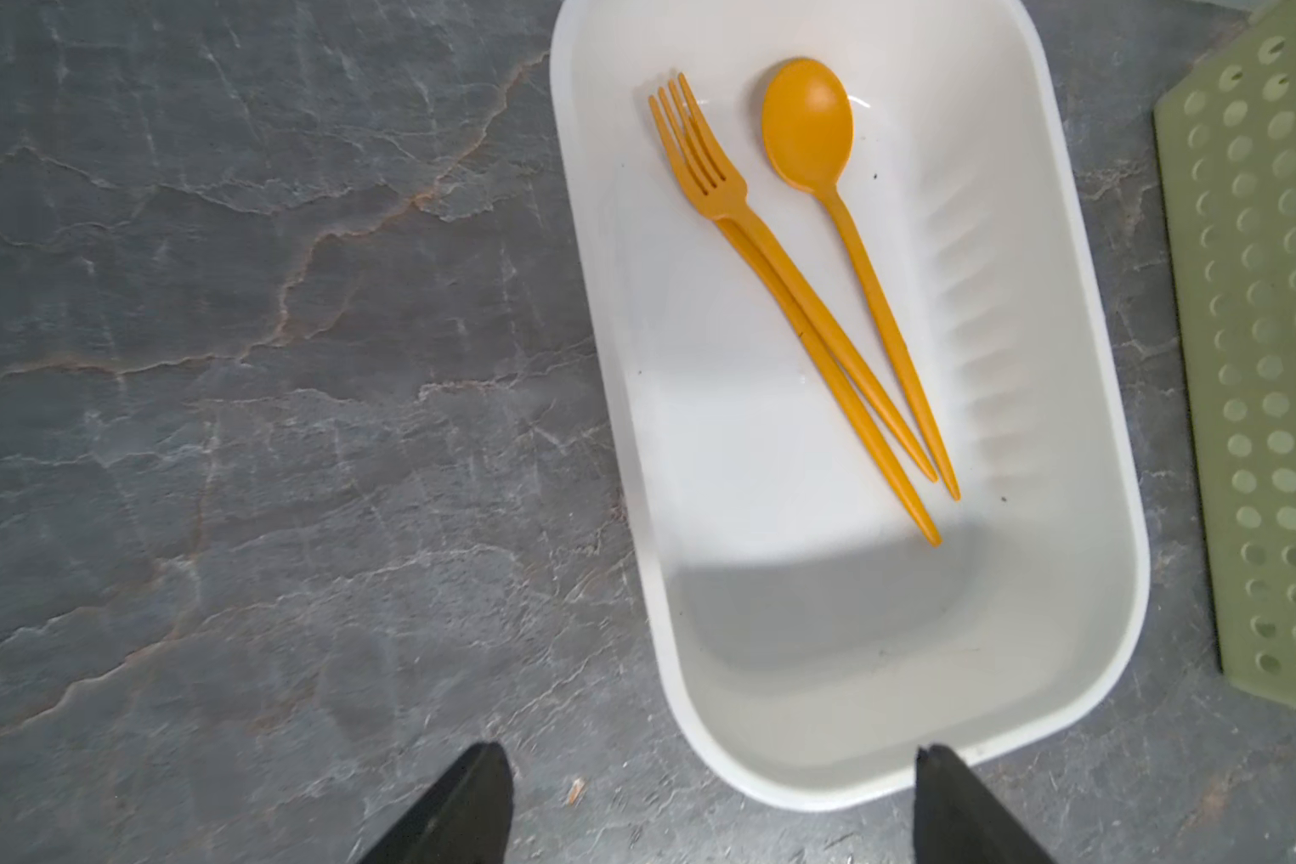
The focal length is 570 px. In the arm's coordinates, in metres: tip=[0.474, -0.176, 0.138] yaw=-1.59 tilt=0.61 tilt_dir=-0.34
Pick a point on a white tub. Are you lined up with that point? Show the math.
White tub: at (846, 644)
Going straight down, the gripper lands at: (628, 639)
Offset right in the image ~ 0.087 m
Offset up in the image ~ -0.005 m
Image right, in the arm's axes = (cos(yaw), sin(yaw)) = (cos(-1.59), sin(-1.59)) = (-0.019, -1.000)
Image up, in the arm's axes = (-sin(yaw), cos(yaw)) = (1.000, -0.019)
Move = offset right * image right + offset up * image up = 0.087 * (-0.019, -1.000) + (-0.005) * (1.000, -0.019) = (-0.007, -0.087) m
Target = tip + move = (0.474, -0.176) + (-0.007, -0.087) = (0.467, -0.263) m
Distance to move = sqrt((-0.007)**2 + (-0.087)**2) = 0.087 m
Lined up (within 0.02 m)? 0.087 >= 0.02, so no
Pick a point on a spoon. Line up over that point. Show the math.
Spoon: at (806, 102)
Going straight down, the gripper lands at: (628, 639)
Offset right in the image ~ 0.065 m
Offset up in the image ~ 0.193 m
Image right, in the arm's axes = (cos(yaw), sin(yaw)) = (cos(-1.59), sin(-1.59)) = (-0.019, -1.000)
Image up, in the arm's axes = (-sin(yaw), cos(yaw)) = (1.000, -0.019)
Move = offset right * image right + offset up * image up = 0.065 * (-0.019, -1.000) + 0.193 * (1.000, -0.019) = (0.192, -0.069) m
Target = tip + move = (0.474, -0.176) + (0.192, -0.069) = (0.666, -0.245) m
Distance to move = sqrt(0.192**2 + (-0.069)**2) = 0.204 m
Lined up before the move (within 0.02 m)? 0.204 >= 0.02, so no
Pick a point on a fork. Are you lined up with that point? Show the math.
Fork: at (710, 180)
Going straight down, the gripper lands at: (628, 639)
Offset right in the image ~ 0.029 m
Offset up in the image ~ 0.166 m
Image right, in the arm's axes = (cos(yaw), sin(yaw)) = (cos(-1.59), sin(-1.59)) = (-0.019, -1.000)
Image up, in the arm's axes = (-sin(yaw), cos(yaw)) = (1.000, -0.019)
Move = offset right * image right + offset up * image up = 0.029 * (-0.019, -1.000) + 0.166 * (1.000, -0.019) = (0.165, -0.032) m
Target = tip + move = (0.474, -0.176) + (0.165, -0.032) = (0.639, -0.208) m
Distance to move = sqrt(0.165**2 + (-0.032)**2) = 0.168 m
Lined up (within 0.02 m)? 0.168 >= 0.02, so no
